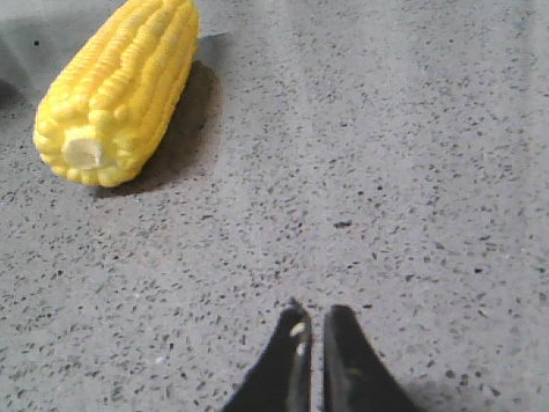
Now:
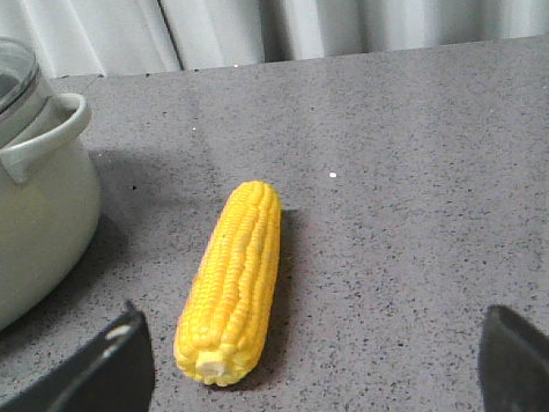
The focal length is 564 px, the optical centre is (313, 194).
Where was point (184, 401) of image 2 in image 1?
[61, 212]
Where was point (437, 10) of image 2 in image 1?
out of view
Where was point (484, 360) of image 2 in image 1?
on the gripper
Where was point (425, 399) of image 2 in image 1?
[374, 169]
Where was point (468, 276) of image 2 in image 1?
[431, 54]
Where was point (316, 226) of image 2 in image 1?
[246, 42]
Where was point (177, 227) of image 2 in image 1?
hidden
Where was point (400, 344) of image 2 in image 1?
[343, 124]
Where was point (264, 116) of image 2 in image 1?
out of view
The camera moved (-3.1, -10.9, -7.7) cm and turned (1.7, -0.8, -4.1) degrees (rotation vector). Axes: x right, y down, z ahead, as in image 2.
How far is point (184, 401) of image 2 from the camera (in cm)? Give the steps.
In image 1: (61, 212)
Lens distortion: small
Corrected for the turn = (61, 212) rotated by (-1.7, 0.8, 4.1) degrees = (69, 211)
Shift in y = 211 − 401 = -190 px
Pixels from centre = 211 − 194 = 17 px
Depth = (focal length × move down − pixels from centre × move ahead) ÷ shift = (564 × (-10.9) − 17 × (-7.7)) ÷ (-190) = (-6147.6 − (-130.9)) ÷ (-190) = -6016.7 ÷ (-190) = 31.7 cm
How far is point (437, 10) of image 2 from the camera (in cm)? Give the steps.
In image 1: out of view, so can't triangulate
Depth ≈ 66.4 cm
